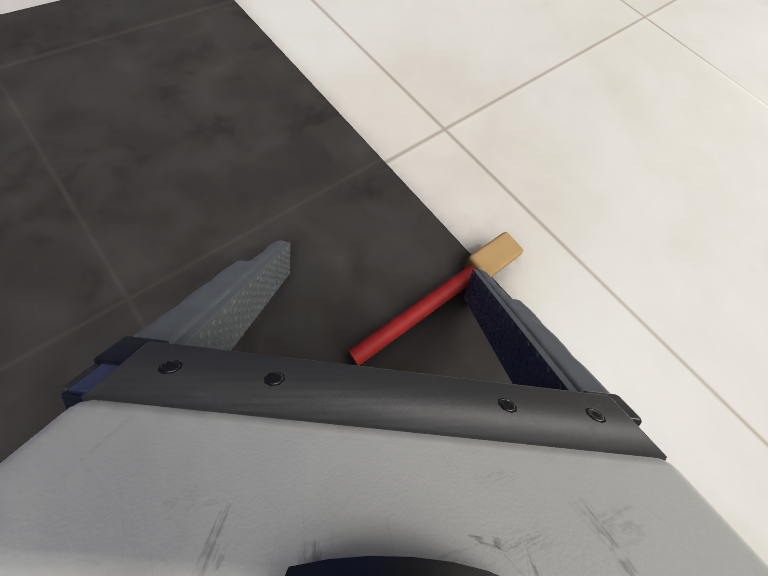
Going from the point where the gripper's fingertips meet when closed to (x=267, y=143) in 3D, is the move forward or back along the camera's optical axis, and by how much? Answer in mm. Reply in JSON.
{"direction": "forward", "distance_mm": 41}

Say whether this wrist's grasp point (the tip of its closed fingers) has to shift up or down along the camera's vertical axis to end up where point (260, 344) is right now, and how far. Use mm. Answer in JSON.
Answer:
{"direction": "down", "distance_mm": 50}

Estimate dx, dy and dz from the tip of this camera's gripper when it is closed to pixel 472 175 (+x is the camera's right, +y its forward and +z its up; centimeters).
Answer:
(8.6, 6.6, 9.5)

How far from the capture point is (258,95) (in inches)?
10.47

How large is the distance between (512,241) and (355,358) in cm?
14.7

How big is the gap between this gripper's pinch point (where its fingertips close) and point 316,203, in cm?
8.2

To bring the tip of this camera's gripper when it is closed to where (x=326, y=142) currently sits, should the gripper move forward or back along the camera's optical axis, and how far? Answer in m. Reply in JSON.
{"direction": "forward", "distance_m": 0.049}

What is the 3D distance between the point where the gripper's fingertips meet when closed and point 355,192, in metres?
0.079

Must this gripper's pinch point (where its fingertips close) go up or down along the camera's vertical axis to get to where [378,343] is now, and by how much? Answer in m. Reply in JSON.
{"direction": "down", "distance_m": 0.048}

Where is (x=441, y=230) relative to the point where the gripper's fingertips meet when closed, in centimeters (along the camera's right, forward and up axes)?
(5.0, 3.2, 3.6)

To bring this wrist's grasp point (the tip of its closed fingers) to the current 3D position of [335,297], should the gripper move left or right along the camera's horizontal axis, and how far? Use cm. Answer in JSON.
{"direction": "left", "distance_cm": 3.3}

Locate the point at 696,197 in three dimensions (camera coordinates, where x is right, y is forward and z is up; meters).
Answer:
(0.323, 0.299, 0.094)

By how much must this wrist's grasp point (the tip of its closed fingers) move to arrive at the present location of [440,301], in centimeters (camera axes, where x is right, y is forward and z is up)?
(4.2, -0.3, -2.1)

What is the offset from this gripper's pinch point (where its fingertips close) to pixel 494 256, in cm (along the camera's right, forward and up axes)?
(8.5, 0.8, 1.2)

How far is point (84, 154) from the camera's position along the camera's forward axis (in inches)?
8.86

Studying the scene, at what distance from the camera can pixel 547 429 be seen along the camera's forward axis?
0.069 metres

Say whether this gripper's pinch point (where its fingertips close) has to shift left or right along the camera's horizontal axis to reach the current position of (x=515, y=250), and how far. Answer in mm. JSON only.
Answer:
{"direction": "right", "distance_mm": 102}

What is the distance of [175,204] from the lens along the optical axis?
0.721 feet
